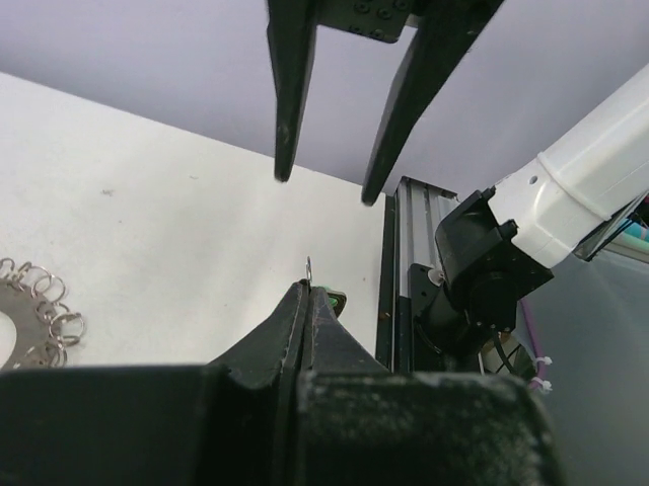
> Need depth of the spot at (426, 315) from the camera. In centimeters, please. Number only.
38.6
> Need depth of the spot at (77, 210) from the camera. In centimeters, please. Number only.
40.4
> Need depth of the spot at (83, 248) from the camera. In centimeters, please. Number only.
37.0
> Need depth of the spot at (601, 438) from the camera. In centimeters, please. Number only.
36.5
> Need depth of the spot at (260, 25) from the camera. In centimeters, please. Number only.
53.1
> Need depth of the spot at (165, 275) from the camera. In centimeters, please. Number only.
37.1
